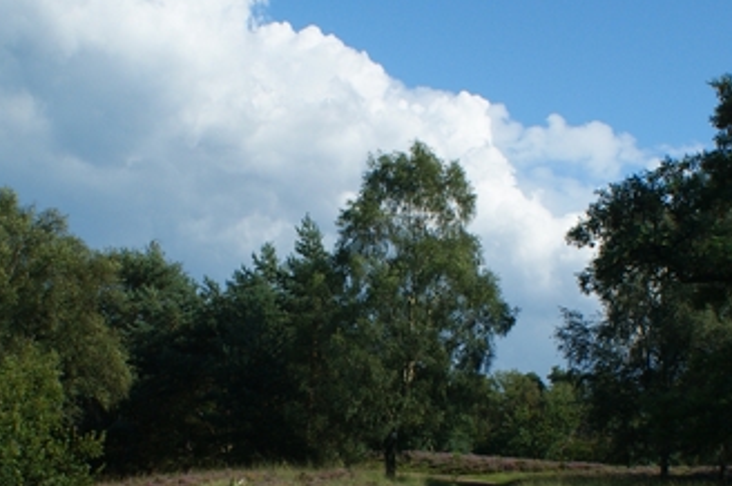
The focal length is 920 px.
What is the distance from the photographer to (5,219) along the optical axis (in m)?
42.0

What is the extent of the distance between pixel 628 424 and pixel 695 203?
26.7 m

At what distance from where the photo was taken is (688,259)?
19.9 metres

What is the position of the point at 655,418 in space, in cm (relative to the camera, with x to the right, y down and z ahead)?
(610, 377, 1951)

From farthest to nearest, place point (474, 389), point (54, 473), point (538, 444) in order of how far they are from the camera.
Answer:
1. point (538, 444)
2. point (474, 389)
3. point (54, 473)

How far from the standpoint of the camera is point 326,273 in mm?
42447

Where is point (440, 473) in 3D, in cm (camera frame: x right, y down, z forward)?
(379, 1194, 4652)

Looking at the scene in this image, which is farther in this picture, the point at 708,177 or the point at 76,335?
the point at 76,335

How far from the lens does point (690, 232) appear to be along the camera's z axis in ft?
65.4

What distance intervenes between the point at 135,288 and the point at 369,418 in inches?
1034

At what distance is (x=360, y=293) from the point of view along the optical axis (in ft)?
132

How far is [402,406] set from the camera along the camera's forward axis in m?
39.1

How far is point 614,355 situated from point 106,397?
2499 centimetres

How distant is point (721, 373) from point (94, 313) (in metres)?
30.6

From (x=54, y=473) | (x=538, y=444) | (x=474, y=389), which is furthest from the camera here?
(x=538, y=444)

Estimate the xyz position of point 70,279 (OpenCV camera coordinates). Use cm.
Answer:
(-1329, 175, 4089)

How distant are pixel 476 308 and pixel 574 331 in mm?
9802

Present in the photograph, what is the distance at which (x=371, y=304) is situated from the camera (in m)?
39.7

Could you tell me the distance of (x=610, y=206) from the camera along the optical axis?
69.2 feet

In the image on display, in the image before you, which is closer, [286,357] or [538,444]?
[286,357]

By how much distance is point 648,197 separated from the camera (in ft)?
68.4

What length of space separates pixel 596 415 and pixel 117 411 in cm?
2616

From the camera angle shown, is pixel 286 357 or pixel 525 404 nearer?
pixel 286 357
